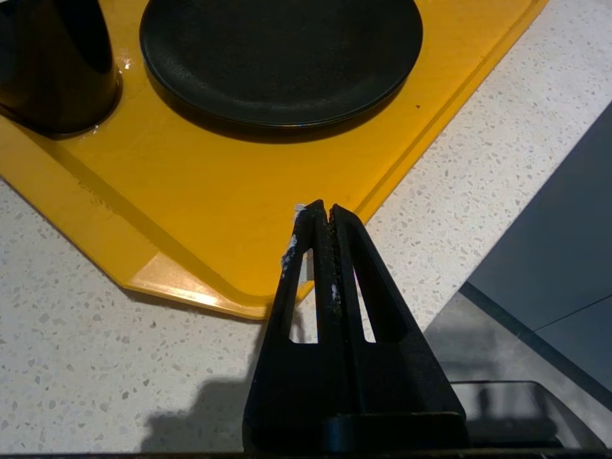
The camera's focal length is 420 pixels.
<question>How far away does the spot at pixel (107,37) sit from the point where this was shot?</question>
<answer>The camera is 25.4 cm from the spot at pixel (107,37).</answer>
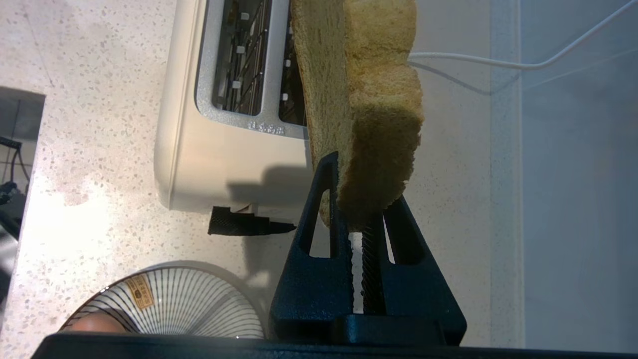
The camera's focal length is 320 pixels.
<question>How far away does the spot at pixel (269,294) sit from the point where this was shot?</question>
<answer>The camera is 32.4 cm from the spot at pixel (269,294).</answer>
